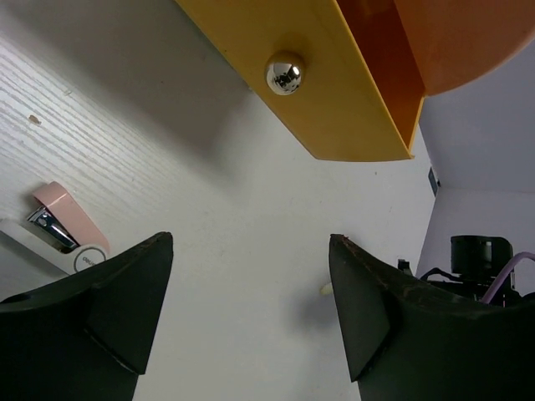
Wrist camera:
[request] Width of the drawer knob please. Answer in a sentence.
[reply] That'd be about 0.020 m.
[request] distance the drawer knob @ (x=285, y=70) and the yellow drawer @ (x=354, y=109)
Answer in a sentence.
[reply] I get 0.051 m.
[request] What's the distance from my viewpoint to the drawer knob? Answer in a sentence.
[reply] That's 0.172 m.
